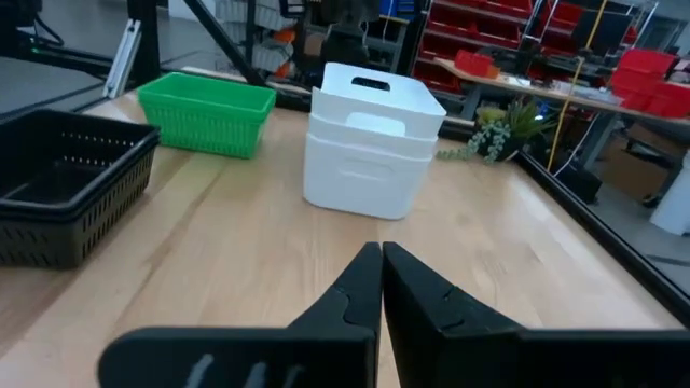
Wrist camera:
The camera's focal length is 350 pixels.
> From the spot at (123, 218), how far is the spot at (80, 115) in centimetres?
11.1 centimeters
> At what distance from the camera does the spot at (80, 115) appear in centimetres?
32.8 centimeters
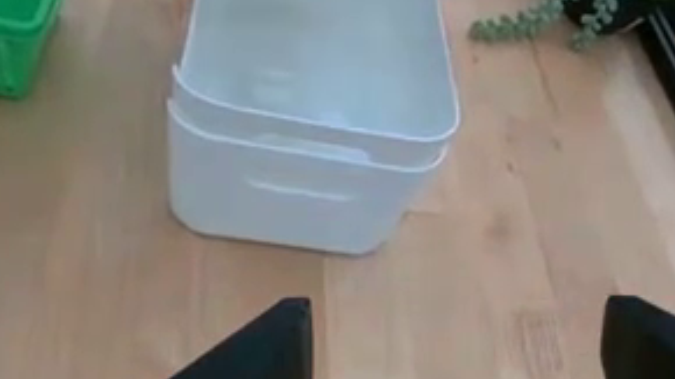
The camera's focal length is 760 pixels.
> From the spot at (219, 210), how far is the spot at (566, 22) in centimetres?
38.4 centimeters
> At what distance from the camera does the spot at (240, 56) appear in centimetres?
47.8 centimeters
